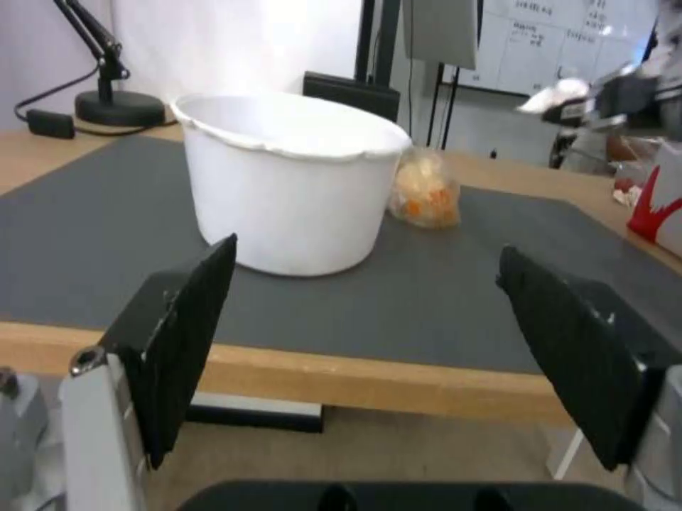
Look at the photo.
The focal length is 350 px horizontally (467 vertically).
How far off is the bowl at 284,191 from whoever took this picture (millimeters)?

Roughly 263 millimeters from the viewpoint.

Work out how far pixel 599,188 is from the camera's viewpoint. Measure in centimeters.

About 78.1 centimeters.

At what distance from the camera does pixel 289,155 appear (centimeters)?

It's roughly 24.6 centimeters from the lens.

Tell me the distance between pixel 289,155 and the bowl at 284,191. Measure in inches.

Straight line: 1.0 inches.

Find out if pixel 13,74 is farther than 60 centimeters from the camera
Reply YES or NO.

YES

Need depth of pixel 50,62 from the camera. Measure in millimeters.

731 millimeters or so.

